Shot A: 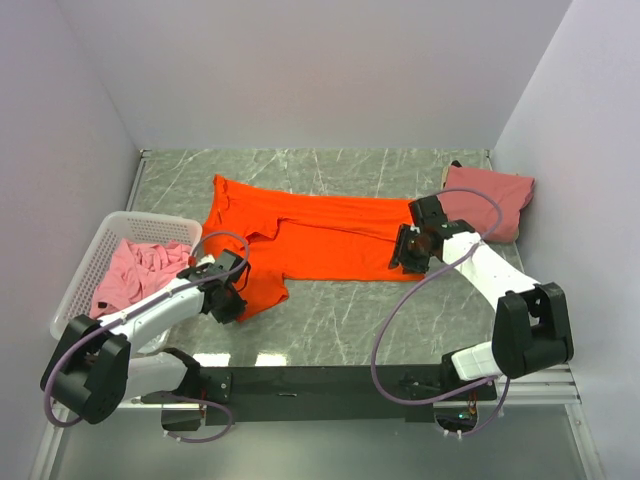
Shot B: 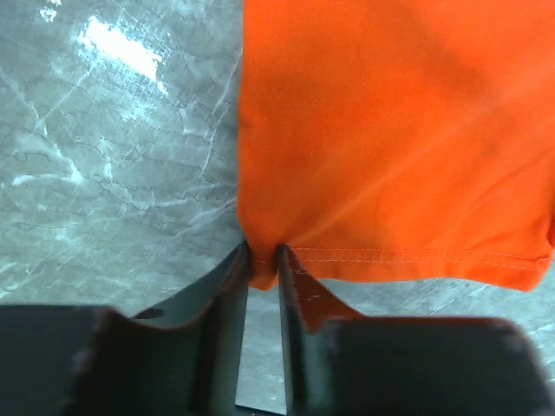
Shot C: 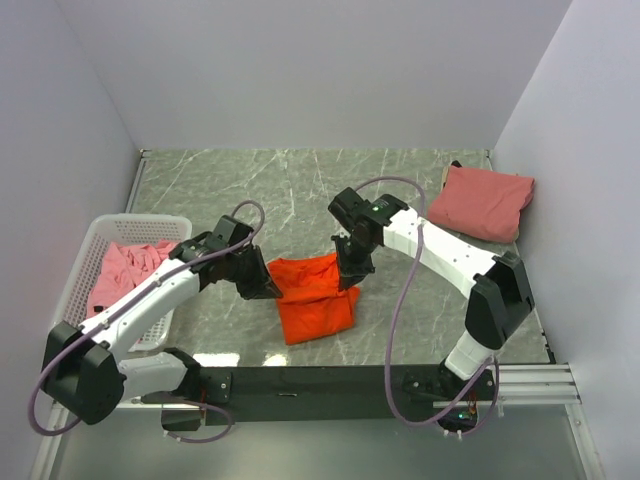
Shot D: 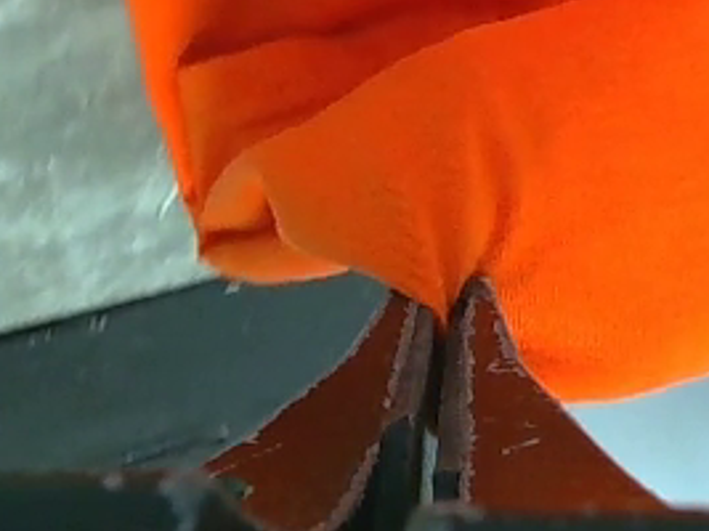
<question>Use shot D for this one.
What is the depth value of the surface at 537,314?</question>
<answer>Close to 15.1 centimetres.</answer>
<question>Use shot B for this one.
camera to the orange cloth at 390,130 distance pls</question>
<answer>Looks like 12.4 centimetres.</answer>
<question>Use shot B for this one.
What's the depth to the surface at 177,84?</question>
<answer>Around 11.0 centimetres.</answer>
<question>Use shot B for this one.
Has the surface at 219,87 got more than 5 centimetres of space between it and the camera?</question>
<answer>Yes.</answer>
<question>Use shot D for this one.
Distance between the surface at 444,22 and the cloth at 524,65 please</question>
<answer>About 10.4 centimetres, straight-line.</answer>
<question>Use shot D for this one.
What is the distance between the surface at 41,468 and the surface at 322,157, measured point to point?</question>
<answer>Straight line: 21.3 centimetres.</answer>
